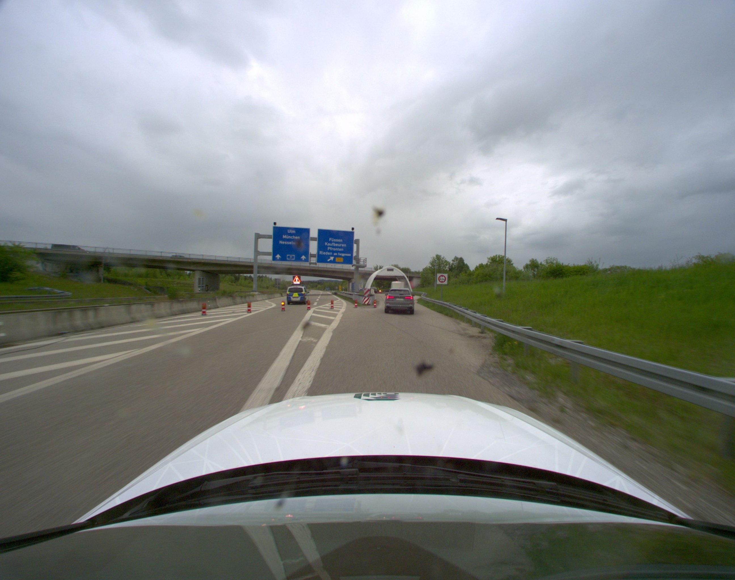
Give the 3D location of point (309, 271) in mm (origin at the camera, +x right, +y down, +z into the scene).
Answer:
(-17546, -4698, 76699)

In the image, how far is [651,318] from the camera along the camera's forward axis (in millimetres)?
8413

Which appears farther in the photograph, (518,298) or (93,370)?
(518,298)

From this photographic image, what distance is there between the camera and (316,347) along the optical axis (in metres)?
7.29

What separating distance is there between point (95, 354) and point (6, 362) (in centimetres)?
138

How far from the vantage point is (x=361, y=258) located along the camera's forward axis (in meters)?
41.4

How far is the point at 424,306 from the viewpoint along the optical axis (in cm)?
2667

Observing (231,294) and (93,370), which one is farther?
(231,294)

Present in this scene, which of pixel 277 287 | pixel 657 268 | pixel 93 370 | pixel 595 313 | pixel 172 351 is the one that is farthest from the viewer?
pixel 277 287

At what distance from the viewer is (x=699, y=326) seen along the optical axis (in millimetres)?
6383

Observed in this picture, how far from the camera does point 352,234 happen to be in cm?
4090

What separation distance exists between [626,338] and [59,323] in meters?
17.5

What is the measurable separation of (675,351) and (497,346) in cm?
351

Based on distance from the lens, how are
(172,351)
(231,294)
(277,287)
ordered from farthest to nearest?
1. (277,287)
2. (231,294)
3. (172,351)

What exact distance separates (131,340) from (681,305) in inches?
694

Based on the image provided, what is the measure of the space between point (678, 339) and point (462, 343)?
198 inches

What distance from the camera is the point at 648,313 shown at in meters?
8.83

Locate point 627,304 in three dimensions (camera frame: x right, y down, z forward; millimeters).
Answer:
(10034, 610, 10820)

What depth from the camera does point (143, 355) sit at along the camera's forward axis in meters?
6.41

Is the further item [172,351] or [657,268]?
[657,268]

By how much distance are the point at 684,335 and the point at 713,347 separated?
978 mm

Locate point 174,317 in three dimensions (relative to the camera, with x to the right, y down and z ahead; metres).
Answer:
(-11.30, 1.64, 15.67)

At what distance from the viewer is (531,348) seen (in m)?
6.48
